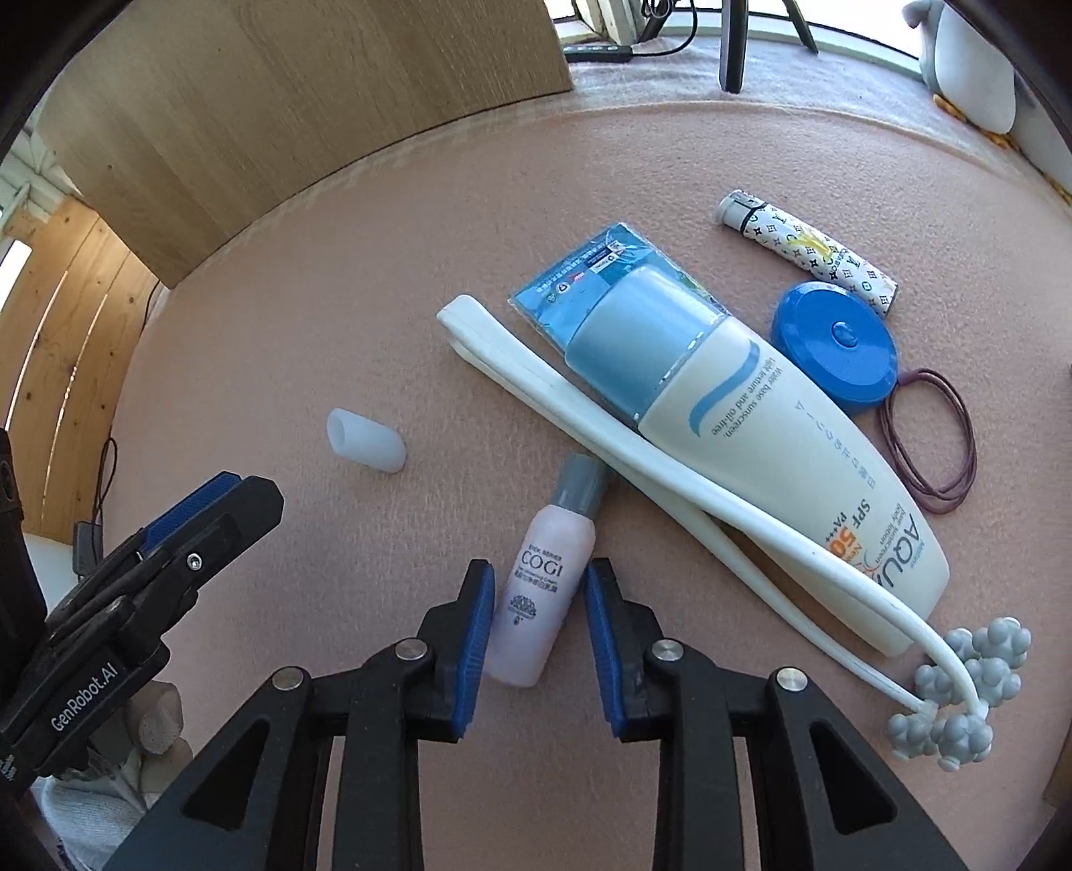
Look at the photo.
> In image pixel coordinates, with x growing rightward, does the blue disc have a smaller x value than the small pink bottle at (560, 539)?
no
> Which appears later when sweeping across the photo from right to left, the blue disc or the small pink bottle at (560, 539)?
the small pink bottle
